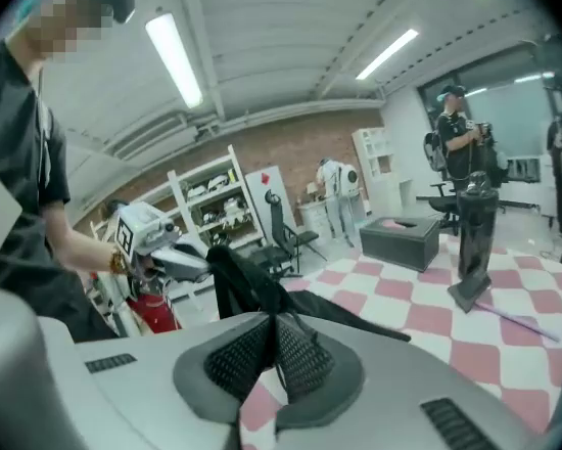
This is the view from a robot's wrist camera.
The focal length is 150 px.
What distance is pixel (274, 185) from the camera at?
Looks like 2428 mm.
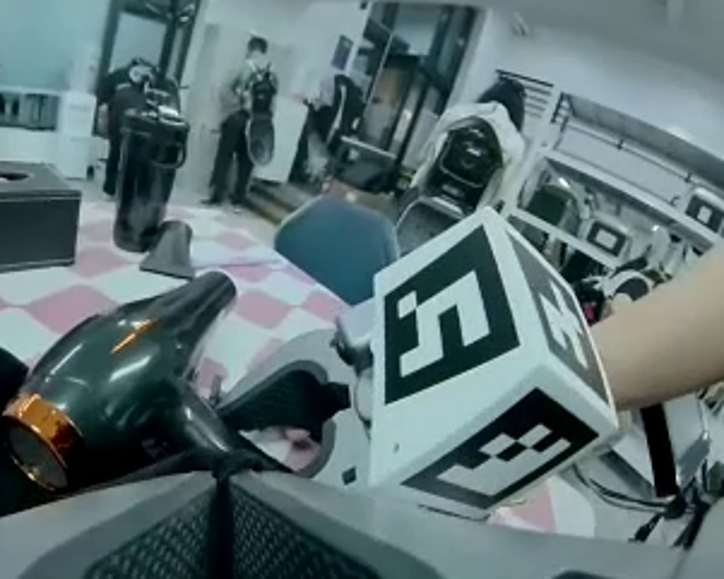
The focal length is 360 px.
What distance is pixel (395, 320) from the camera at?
Looks like 145 mm.
